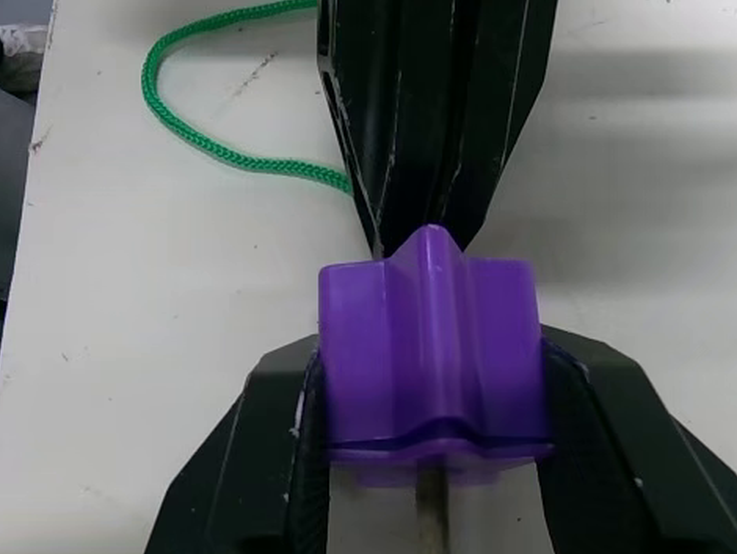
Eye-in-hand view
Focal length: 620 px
If you measured from the camera, would pixel (253, 165) or the small purple plastic block at (435, 347) be closer?

The small purple plastic block at (435, 347).

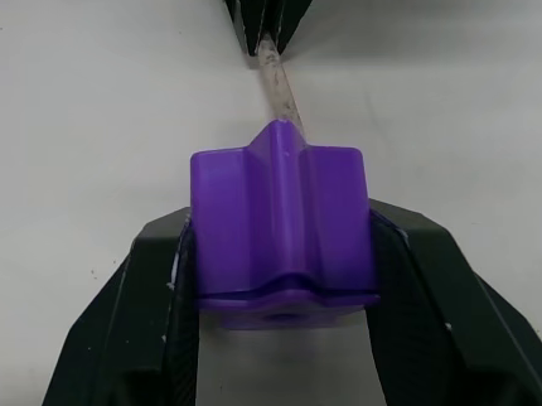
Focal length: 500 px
If you measured from the camera, would the small purple plastic cube at (282, 225) or pixel (269, 14) be closer?

The small purple plastic cube at (282, 225).

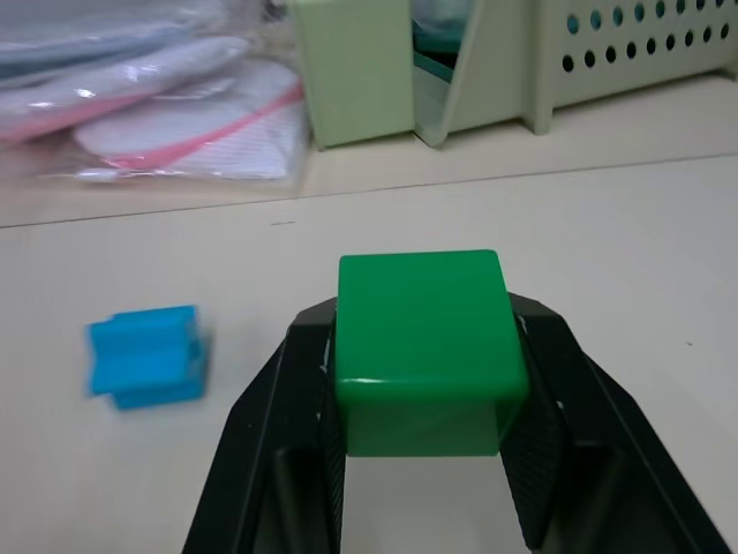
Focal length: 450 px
If you measured from the camera, would pixel (32, 218) or the green block at (422, 346) be closer?

The green block at (422, 346).

